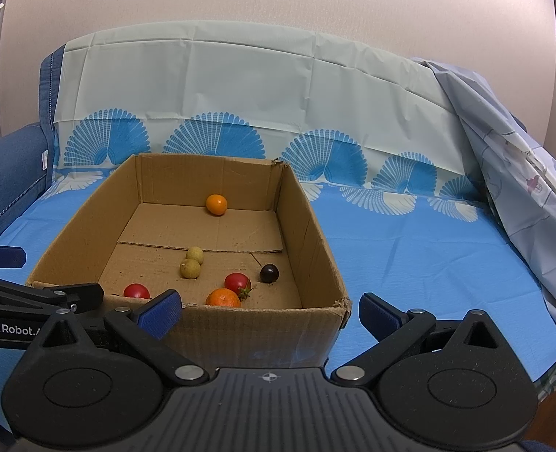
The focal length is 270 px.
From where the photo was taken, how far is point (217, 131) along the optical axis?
0.652m

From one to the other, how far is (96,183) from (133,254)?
1.240ft

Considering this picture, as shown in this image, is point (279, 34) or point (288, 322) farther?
point (279, 34)

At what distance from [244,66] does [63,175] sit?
0.587 metres

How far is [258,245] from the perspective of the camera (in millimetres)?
425

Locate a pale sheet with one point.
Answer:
(511, 173)

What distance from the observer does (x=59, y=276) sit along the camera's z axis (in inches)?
8.36

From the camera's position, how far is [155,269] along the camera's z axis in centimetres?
35.2

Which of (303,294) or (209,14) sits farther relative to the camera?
(209,14)

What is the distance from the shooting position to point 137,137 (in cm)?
61.4

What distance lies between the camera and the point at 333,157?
0.729 metres

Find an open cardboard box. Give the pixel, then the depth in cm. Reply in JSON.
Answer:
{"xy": [321, 254], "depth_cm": 27.2}

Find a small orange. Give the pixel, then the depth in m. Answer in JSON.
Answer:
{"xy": [216, 204], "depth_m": 0.474}

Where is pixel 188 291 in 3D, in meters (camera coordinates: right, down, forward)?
(-0.113, 0.083, 0.325)

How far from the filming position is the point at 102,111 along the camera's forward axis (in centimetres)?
56.4

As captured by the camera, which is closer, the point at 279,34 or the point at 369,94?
the point at 279,34

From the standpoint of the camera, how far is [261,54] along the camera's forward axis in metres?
0.606

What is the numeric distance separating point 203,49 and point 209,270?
560mm

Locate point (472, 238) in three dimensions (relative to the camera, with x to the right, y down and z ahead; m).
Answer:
(0.533, 0.032, 0.608)

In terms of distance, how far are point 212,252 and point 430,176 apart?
76.0 cm
